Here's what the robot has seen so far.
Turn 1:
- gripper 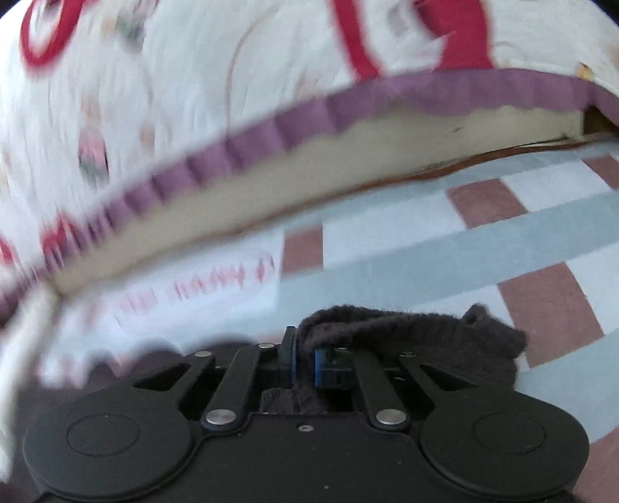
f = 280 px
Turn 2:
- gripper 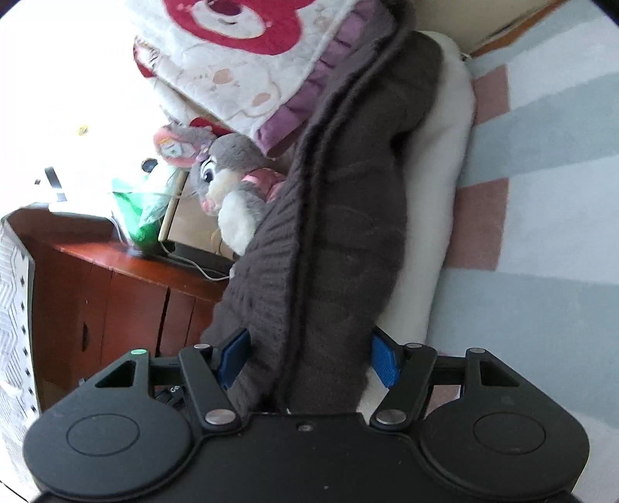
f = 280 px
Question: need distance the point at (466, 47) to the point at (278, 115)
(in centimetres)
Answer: 31.4 cm

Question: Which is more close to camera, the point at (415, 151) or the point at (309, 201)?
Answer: the point at (309, 201)

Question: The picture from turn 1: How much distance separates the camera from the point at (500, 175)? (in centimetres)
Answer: 23.1 cm

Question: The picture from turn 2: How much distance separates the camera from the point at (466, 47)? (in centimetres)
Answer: 21.5 cm

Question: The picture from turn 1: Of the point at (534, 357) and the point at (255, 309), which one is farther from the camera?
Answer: the point at (255, 309)

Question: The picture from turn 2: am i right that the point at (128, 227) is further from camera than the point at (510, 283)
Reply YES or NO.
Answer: YES

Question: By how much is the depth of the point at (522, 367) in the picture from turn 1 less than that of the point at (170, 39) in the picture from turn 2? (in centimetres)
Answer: 22.2 cm

